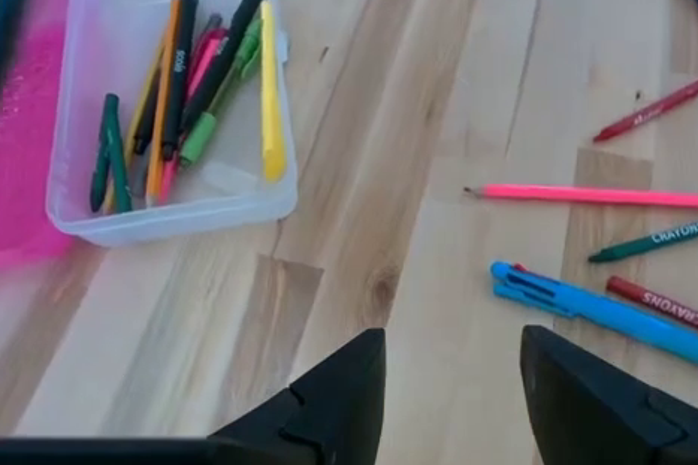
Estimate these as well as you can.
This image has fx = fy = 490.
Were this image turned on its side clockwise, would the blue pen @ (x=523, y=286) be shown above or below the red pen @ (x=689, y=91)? Above
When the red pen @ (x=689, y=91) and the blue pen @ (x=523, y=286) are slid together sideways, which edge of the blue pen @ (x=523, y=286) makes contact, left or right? Right
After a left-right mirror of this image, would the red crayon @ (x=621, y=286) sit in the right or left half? Left
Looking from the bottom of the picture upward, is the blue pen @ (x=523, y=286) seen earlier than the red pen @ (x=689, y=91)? Yes
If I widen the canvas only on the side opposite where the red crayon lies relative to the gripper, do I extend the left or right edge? Left
